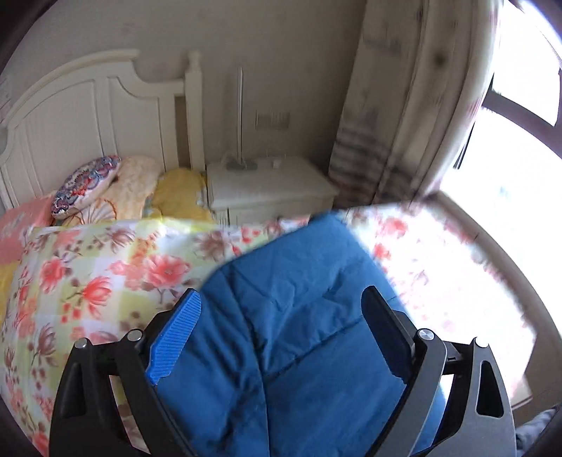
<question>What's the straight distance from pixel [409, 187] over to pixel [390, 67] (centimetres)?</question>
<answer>About 53.2 centimetres.</answer>
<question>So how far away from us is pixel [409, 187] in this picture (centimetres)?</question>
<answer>About 61.7 centimetres.</answer>
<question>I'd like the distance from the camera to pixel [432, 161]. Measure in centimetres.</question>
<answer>About 52.2 centimetres.</answer>
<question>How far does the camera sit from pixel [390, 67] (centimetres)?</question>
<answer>About 62.0 centimetres.</answer>
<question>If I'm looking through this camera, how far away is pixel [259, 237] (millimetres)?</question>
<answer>About 419 millimetres.</answer>
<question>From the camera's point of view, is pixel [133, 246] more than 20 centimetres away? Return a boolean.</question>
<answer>True</answer>
